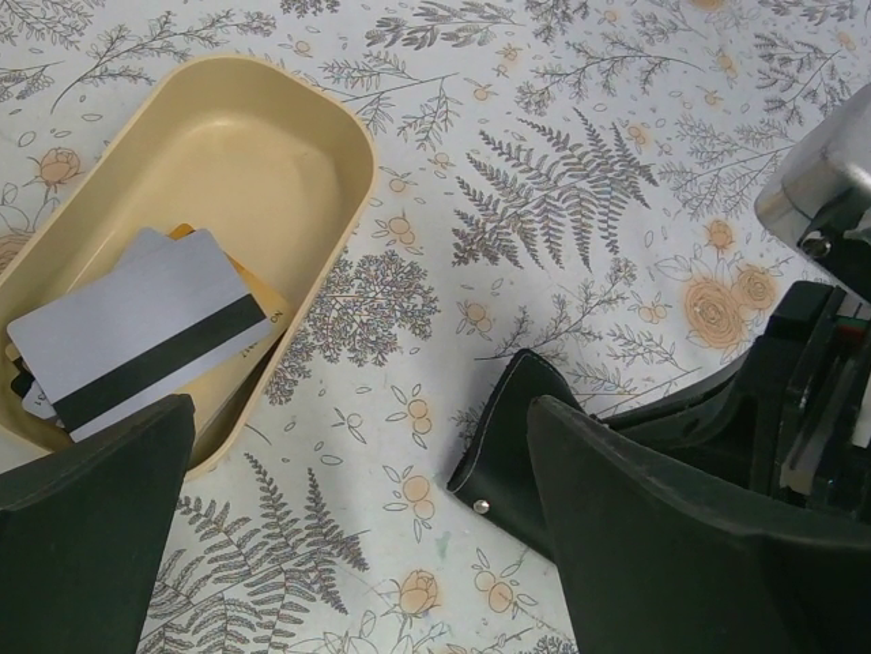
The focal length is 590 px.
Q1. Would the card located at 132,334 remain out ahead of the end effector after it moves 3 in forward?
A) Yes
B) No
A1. B

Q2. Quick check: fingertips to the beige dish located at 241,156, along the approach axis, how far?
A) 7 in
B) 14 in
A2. A

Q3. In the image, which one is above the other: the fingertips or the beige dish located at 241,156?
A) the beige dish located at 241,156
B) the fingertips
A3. A

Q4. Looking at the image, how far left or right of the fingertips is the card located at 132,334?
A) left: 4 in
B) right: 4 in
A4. A

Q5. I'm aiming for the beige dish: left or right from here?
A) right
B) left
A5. B

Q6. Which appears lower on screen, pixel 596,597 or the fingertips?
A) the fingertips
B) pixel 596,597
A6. B

